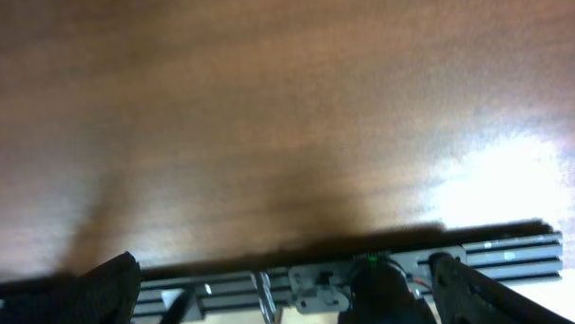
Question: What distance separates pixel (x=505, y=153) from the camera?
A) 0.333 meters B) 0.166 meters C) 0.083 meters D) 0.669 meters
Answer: A

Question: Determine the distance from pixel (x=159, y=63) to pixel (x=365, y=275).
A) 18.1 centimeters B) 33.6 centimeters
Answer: B

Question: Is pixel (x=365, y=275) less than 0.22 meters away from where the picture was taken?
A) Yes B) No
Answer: B

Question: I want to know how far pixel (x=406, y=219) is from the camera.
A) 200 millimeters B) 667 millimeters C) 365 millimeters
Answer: C

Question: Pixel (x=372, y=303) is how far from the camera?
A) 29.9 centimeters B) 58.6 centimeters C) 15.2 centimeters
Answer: A

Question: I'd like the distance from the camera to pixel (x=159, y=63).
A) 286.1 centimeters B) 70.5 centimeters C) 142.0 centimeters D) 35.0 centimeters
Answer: D

